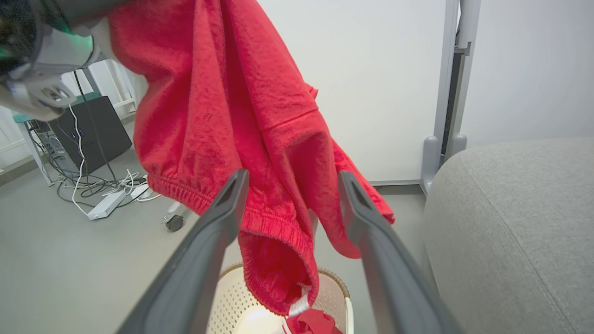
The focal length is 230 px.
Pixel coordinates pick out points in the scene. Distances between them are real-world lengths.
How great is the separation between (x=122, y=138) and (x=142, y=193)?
1037mm

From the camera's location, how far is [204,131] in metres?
0.118

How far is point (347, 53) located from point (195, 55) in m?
0.601

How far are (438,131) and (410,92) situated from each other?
15.8 cm

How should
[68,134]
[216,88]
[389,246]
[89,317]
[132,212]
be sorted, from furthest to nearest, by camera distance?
[68,134] → [132,212] → [89,317] → [216,88] → [389,246]

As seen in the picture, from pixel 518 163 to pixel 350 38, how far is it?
0.473 metres

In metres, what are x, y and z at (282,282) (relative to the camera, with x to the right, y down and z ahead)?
(-0.009, 0.090, 0.172)

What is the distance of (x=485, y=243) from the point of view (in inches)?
11.00

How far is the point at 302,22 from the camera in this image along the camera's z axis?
0.604 m

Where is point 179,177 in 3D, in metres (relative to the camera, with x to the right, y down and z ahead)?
(-0.065, 0.007, 0.127)

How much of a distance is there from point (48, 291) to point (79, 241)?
0.827 ft

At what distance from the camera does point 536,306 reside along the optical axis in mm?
196

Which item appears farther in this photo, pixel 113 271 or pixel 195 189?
pixel 113 271

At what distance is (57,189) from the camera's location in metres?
1.452

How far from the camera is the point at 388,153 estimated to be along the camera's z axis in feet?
2.461

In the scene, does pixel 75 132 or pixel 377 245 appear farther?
pixel 75 132

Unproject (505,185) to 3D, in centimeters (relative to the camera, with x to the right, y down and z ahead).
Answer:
(29.8, 3.0, 31.0)

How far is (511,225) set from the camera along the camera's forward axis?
263mm

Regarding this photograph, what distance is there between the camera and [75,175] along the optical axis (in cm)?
149.1

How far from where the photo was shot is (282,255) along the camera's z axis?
0.166m

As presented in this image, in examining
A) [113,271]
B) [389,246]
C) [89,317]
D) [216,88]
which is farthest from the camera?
[113,271]

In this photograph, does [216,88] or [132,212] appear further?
[132,212]

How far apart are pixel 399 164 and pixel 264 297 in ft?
2.326
